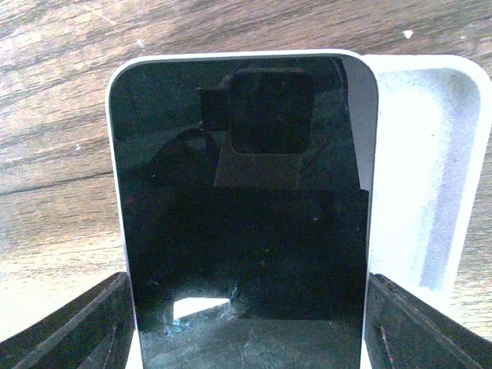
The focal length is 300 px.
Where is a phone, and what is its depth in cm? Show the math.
Pixel: (243, 157)
Edge pixels: (119, 209), (369, 209)
Size in the image = 369 - 119 = 250 px
True size ≈ 6.9 cm
Distance = focal length · true size / size in the image = 300 · 6.9 / 250 = 8.3 cm
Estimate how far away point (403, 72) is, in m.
0.086
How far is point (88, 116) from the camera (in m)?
0.111
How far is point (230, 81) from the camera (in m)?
0.077
